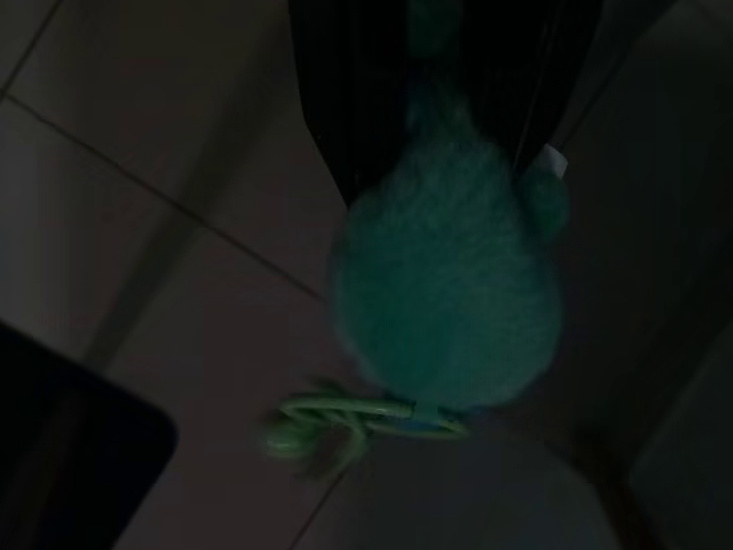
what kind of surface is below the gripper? a tiled floor
Relative to the green fluffy charm @ column 447, row 306, how far back does the spot at pixel column 288, row 260 sit? Approximately 612 millimetres
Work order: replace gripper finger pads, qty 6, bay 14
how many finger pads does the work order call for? 6 finger pads
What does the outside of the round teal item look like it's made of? It looks like soft plush or faux fur.
Say the depth of the spot at pixel column 127, row 171. Approximately 663 millimetres
Distance of the spot at pixel column 158, row 177 relative to the green fluffy charm @ column 447, row 306? Approximately 657 millimetres
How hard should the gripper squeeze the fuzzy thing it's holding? Use a light, steady grip, since it looks soft and squashes easily.
